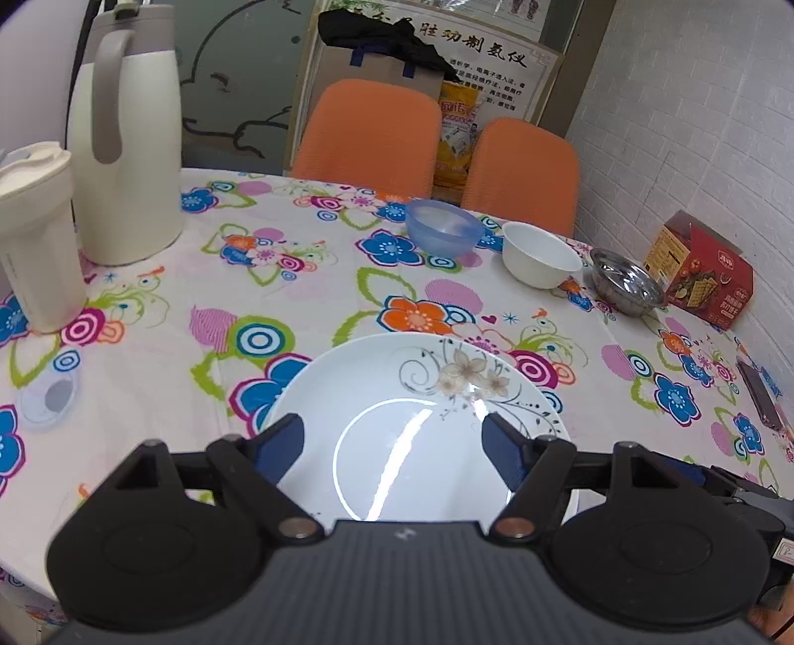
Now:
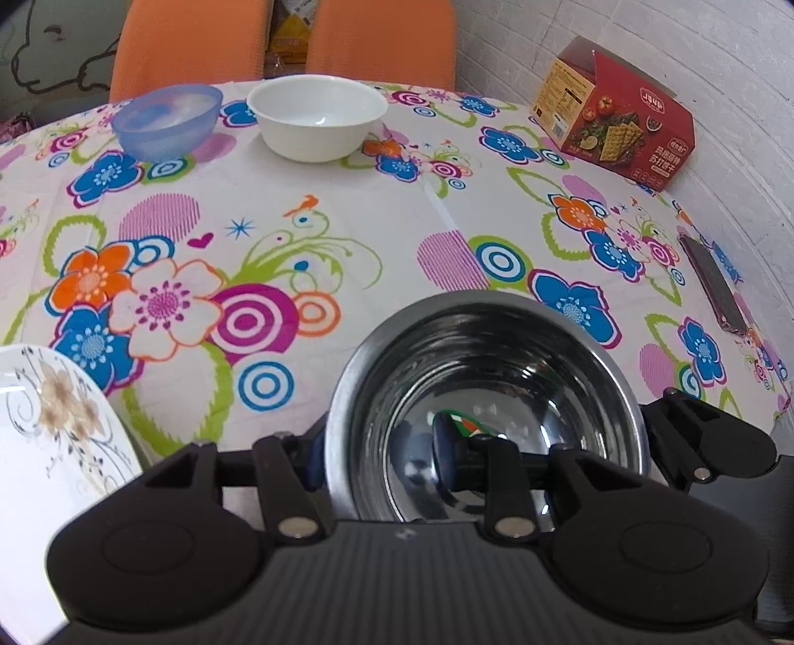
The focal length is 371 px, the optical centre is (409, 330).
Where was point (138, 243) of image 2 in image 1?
[446, 307]
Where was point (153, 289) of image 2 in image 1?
[470, 338]
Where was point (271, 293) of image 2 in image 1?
[540, 358]
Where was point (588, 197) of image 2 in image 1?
[680, 333]
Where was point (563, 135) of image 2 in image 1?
[665, 287]
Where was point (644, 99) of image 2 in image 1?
[720, 260]
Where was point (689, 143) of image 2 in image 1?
[749, 291]
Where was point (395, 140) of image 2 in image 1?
[574, 281]
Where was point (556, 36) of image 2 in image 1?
[656, 197]
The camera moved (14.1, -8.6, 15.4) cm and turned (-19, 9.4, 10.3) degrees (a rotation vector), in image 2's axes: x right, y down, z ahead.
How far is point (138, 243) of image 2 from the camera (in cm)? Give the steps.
Match in image 1: (446, 307)
Lens distortion: too large to triangulate
Depth by eye: about 19.0 cm
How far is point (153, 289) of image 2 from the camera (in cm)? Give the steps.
Match in image 1: (470, 338)
Lens distortion: too large to triangulate
Depth by eye: about 17.7 cm
